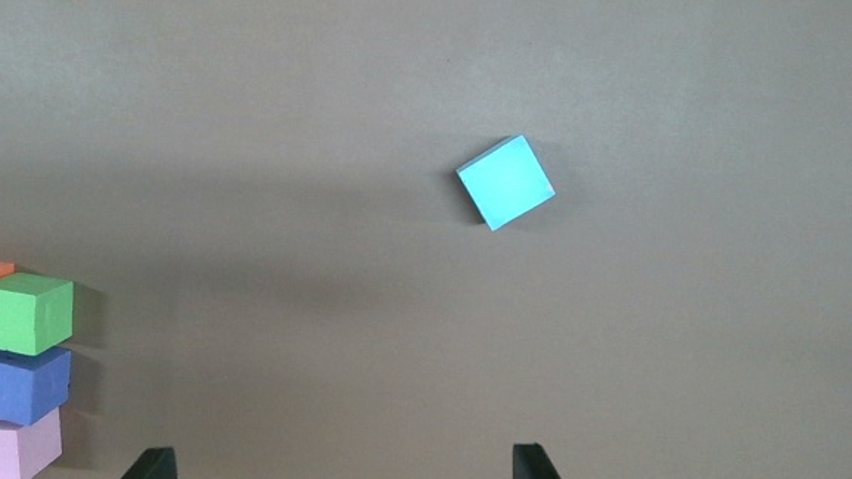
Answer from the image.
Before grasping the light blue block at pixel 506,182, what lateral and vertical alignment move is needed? right by 11.6 cm, up by 7.7 cm
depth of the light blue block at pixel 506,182 47.8 cm
